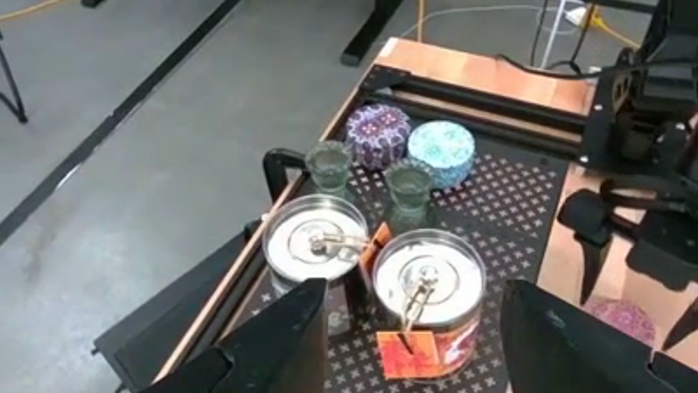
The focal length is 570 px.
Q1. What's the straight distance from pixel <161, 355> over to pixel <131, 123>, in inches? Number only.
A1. 53.3

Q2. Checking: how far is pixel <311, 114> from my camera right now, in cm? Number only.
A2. 210.0

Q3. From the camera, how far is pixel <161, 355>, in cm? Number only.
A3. 97.0

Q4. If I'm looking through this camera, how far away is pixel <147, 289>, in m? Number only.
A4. 1.628

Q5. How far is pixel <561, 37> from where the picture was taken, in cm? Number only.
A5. 233.3

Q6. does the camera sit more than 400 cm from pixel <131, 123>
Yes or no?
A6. no

